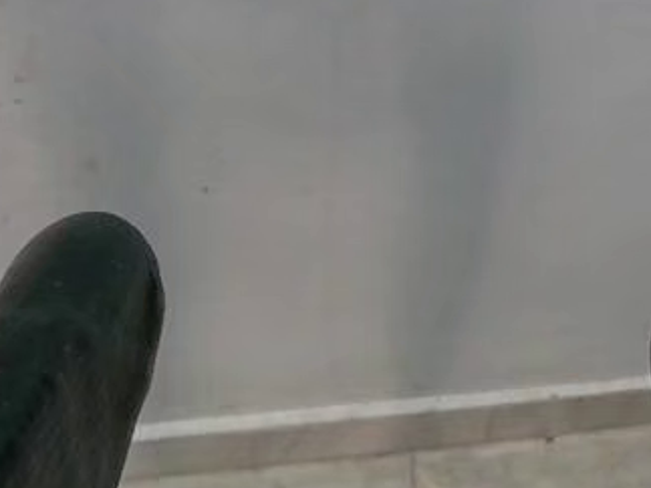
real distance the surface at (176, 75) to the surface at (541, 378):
22.6 inches
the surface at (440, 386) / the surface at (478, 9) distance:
18.5 inches
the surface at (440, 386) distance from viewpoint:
37.5 inches
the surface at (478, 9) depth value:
25.0 inches
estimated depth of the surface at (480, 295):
33.8 inches
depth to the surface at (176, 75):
25.4 inches
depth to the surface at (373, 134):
27.7 inches
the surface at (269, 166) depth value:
28.0 inches
